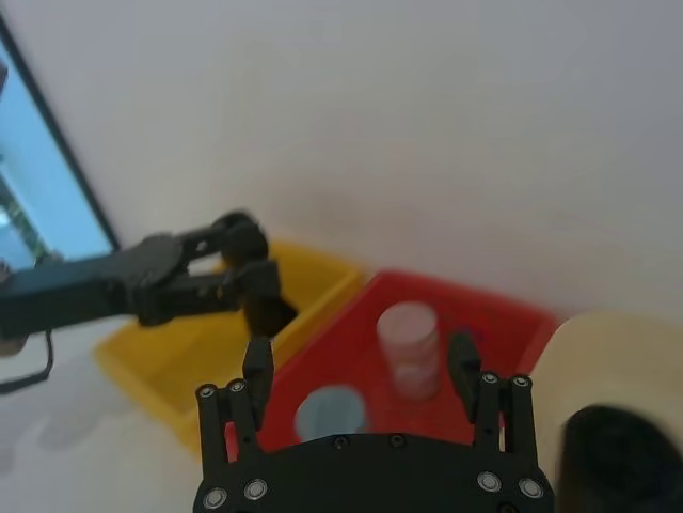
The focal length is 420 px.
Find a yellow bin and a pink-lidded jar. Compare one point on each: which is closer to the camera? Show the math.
Yellow bin: pixel (160, 363), depth ≈ 48.9 cm
Pink-lidded jar: pixel (407, 326), depth ≈ 35.6 cm
Depths: 35.6 < 48.9
Closer to the camera: pink-lidded jar
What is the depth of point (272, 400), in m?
0.35
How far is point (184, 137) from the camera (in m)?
0.57
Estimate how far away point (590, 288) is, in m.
0.34
